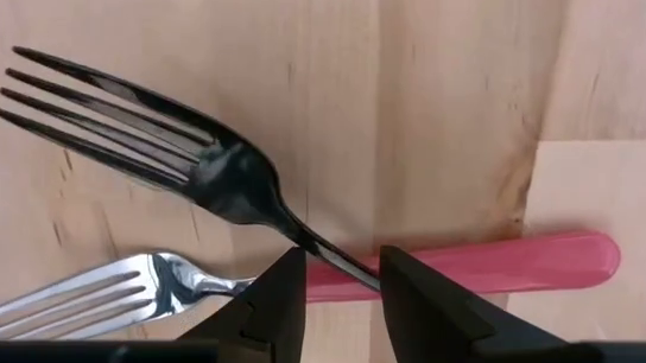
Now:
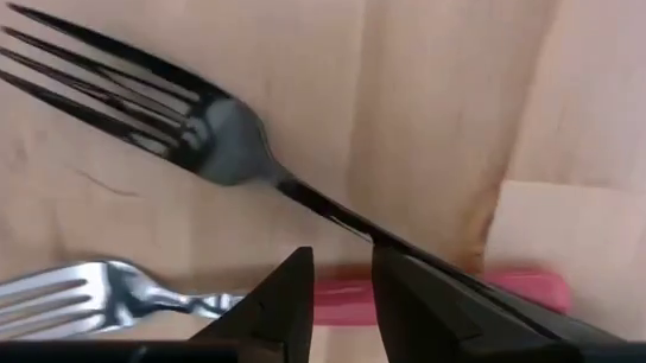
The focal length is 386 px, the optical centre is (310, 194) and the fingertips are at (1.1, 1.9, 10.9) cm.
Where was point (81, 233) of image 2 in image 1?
[128, 228]
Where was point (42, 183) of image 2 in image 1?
[88, 190]
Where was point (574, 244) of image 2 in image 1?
[621, 202]
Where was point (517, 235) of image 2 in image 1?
[557, 197]
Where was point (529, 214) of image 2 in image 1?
[569, 174]
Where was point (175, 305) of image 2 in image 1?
[222, 290]
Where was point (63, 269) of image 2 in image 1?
[117, 263]
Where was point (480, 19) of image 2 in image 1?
out of view
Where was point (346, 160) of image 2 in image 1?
[374, 141]
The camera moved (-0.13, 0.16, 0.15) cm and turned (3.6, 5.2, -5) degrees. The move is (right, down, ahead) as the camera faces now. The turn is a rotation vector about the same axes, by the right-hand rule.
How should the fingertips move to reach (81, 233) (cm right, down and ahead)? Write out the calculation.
Match in image 1: (128, 228)
Lens distortion: small
Corrected for the turn = (128, 228) rotated by (-3.6, -5.2, 5) degrees = (78, 236)
Parallax in x = 78 - 81 = -3 px, too small to triangulate
Estimated depth ≈ 11.6 cm
Right of the camera = (x - centre x) · depth / focal length = (81 - 310) · 11.6 / 386 = -6.9 cm
Down from the camera = (y - centre y) · depth / focal length = (233 - 194) · 11.6 / 386 = 1.2 cm
Offset = (right, down, depth) - fingertips = (-6.9, 1.2, 11.6) - (1.1, 1.9, 10.9) = (-8.0, -0.7, 0.7) cm
Between the fingers? no
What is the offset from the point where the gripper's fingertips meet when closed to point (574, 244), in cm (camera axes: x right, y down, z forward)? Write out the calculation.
Match in image 1: (621, 202)
Lens distortion: small
Corrected for the turn = (621, 202) rotated by (-3.6, -5.2, 5) degrees = (566, 249)
Parallax in x = 566 - 574 = -8 px, too small to triangulate
Estimated depth ≈ 11.3 cm
Right of the camera = (x - centre x) · depth / focal length = (574 - 310) · 11.3 / 386 = 7.7 cm
Down from the camera = (y - centre y) · depth / focal length = (244 - 194) · 11.3 / 386 = 1.5 cm
Offset = (right, down, depth) - fingertips = (7.7, 1.5, 11.3) - (1.1, 1.9, 10.9) = (6.6, -0.4, 0.4) cm
Between the fingers? no
